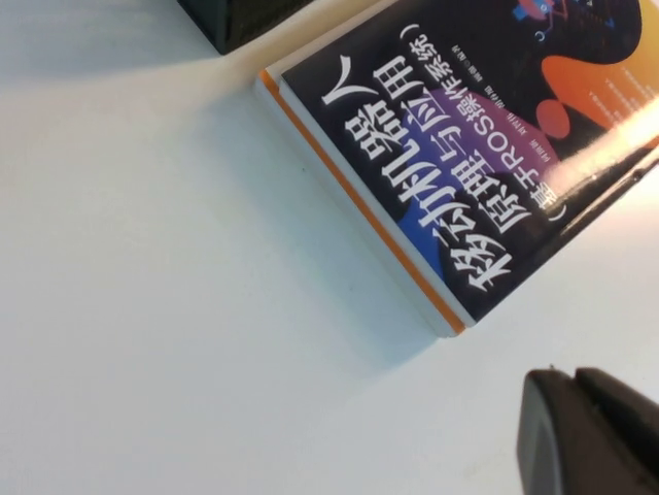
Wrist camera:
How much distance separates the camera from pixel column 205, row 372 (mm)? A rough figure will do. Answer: 346
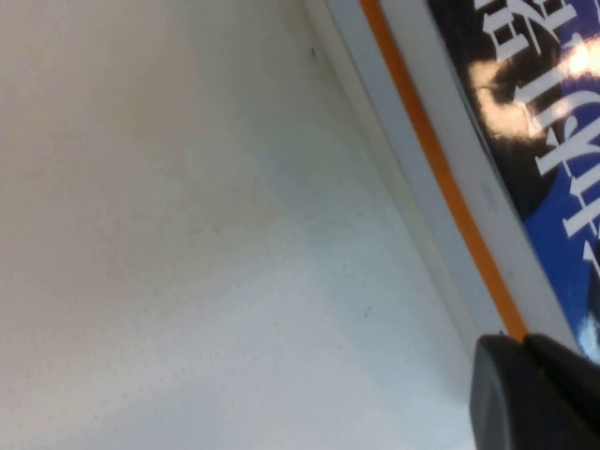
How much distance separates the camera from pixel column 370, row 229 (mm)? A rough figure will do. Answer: 187
